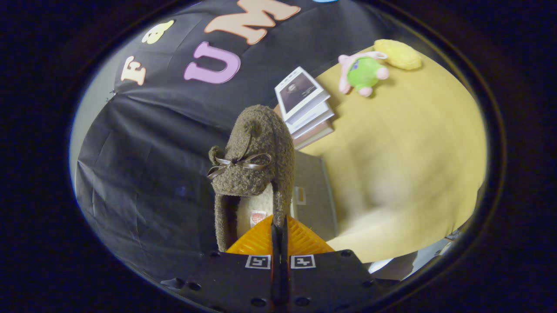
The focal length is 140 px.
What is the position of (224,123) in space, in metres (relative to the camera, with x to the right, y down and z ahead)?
(-0.434, -0.335, 0.985)

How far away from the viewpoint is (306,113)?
0.428m

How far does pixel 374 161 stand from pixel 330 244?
0.926 ft

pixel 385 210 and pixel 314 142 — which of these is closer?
pixel 385 210

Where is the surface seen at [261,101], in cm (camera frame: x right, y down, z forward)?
(-13.3, -45.5, 84.9)

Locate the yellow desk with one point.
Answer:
(404, 143)

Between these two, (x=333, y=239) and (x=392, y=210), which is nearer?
(x=392, y=210)

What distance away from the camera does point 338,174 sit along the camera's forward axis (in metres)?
0.379

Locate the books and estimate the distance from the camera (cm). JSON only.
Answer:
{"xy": [304, 106], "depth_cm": 40.4}

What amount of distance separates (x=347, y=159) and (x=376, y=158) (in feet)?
0.272

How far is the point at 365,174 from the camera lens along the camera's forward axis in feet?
1.051

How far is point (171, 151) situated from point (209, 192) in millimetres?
391

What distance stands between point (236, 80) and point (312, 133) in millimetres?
617

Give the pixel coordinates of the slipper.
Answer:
(252, 165)

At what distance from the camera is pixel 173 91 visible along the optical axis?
61.9 cm

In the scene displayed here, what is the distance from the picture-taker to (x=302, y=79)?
0.446m

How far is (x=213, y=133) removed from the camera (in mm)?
928

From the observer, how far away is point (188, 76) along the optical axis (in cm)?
56.8

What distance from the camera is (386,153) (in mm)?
291

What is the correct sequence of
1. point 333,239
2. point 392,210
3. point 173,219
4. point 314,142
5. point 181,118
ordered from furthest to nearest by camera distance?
1. point 181,118
2. point 173,219
3. point 314,142
4. point 333,239
5. point 392,210
